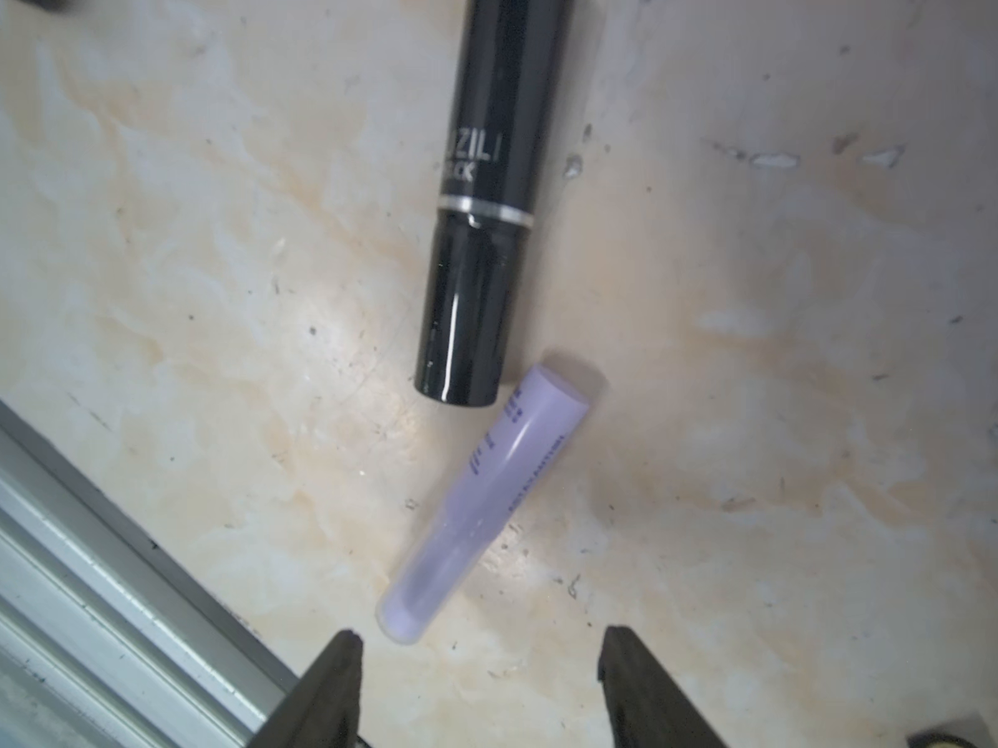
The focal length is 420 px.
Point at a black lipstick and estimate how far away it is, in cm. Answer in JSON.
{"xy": [513, 37], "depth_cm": 7.6}
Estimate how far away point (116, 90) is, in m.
0.10
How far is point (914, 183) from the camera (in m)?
0.09
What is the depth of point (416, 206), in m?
0.10
